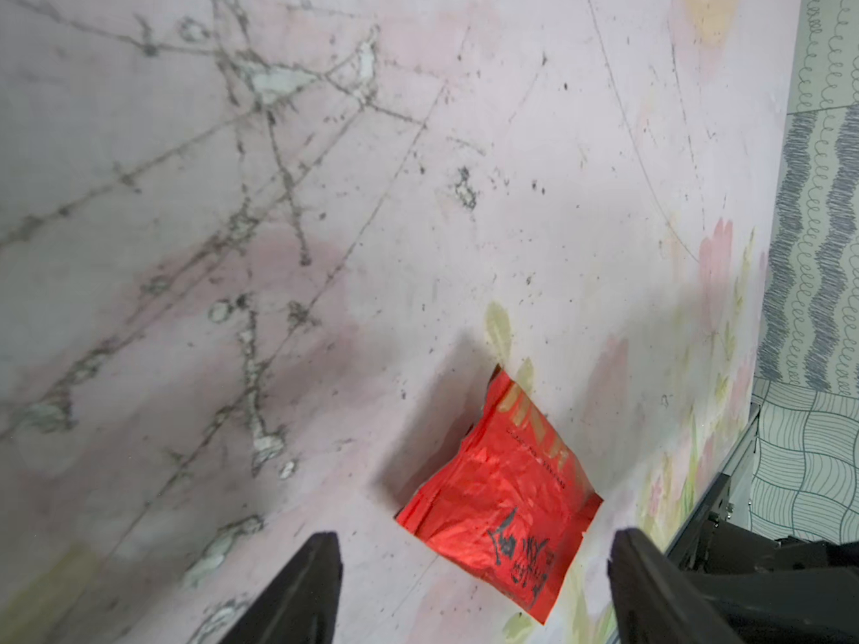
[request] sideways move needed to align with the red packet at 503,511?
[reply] right: 9 mm
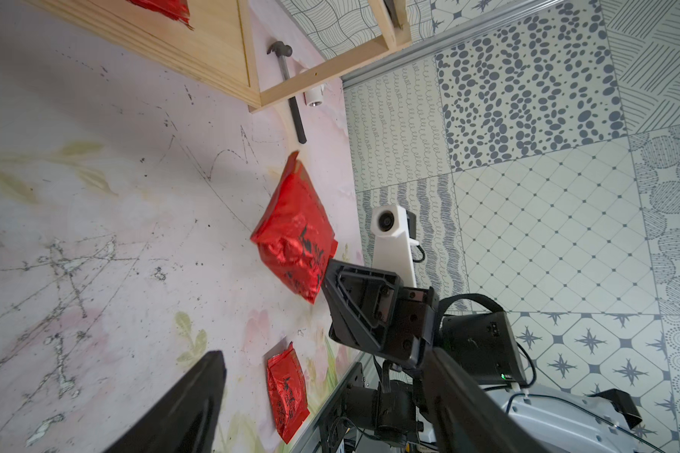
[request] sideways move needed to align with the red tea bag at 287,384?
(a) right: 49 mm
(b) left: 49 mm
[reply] b
